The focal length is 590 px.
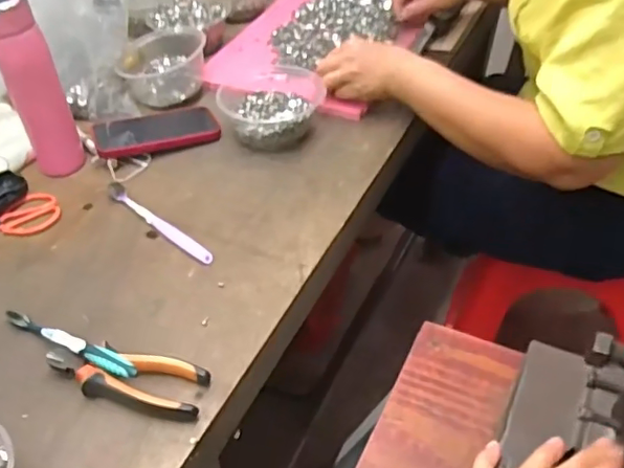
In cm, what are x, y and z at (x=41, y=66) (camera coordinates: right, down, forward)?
(-31.4, -19.3, 65.8)

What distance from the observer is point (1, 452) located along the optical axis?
1.401 feet

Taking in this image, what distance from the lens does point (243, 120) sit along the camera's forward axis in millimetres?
766

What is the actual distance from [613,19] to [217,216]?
0.448m

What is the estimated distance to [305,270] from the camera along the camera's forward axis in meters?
0.618

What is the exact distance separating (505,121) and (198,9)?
50.2 cm

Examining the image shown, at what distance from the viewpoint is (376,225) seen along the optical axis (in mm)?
1634

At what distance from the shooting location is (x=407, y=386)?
566 millimetres

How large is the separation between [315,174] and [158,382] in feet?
1.104

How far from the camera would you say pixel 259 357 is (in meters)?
0.551

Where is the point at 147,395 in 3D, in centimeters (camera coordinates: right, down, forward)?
(-14.4, 14.0, 48.5)

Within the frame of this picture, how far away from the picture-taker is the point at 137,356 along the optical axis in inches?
19.66

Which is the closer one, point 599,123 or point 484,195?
point 599,123

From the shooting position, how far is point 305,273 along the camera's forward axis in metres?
0.616

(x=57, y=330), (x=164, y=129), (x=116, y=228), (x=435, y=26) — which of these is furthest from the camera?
(x=435, y=26)

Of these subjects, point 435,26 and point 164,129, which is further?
point 435,26

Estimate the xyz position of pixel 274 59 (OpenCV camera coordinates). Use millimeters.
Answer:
(-61, -254, 895)

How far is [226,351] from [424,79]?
42.7 centimetres

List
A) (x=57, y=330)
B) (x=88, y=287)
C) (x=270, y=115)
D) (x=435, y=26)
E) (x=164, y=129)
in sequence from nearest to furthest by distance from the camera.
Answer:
(x=57, y=330) → (x=88, y=287) → (x=270, y=115) → (x=164, y=129) → (x=435, y=26)

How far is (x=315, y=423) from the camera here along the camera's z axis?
1.125 m

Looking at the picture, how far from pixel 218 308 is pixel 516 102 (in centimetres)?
41.8

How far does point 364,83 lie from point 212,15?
0.305 metres
